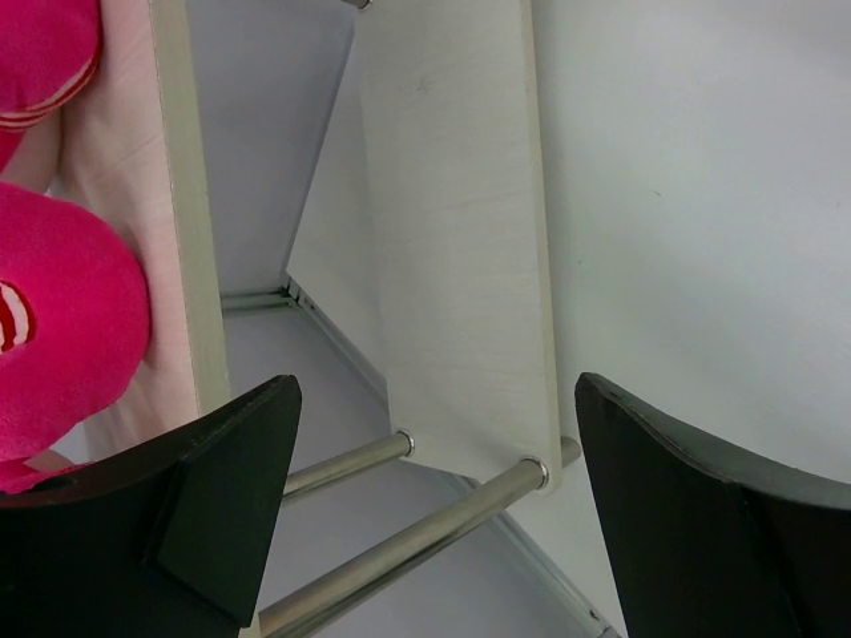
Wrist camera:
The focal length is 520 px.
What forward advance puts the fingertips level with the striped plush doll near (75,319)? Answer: About 5.3 cm.
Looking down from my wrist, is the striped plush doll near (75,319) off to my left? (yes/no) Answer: Yes
